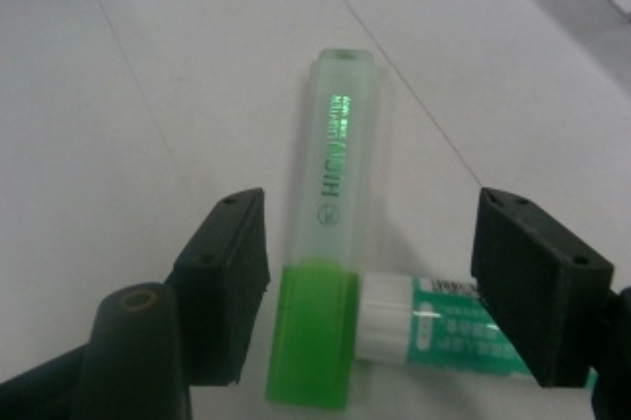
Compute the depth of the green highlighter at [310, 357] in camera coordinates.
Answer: Close to 12.2 cm.
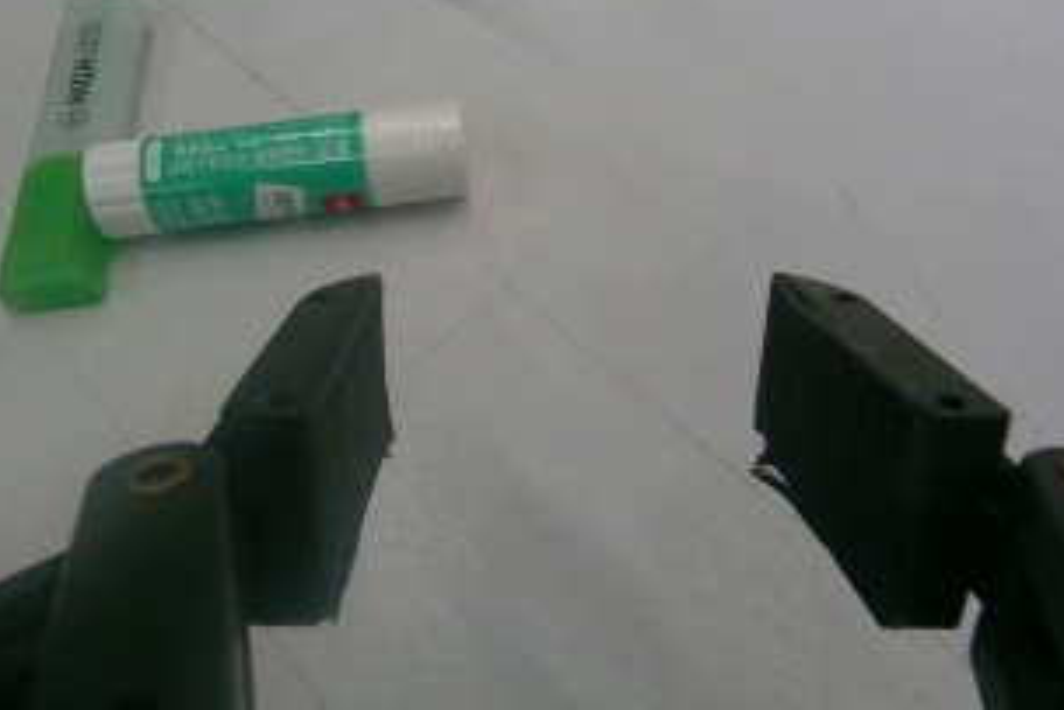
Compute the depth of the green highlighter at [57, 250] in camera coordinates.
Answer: Close to 18.8 cm.
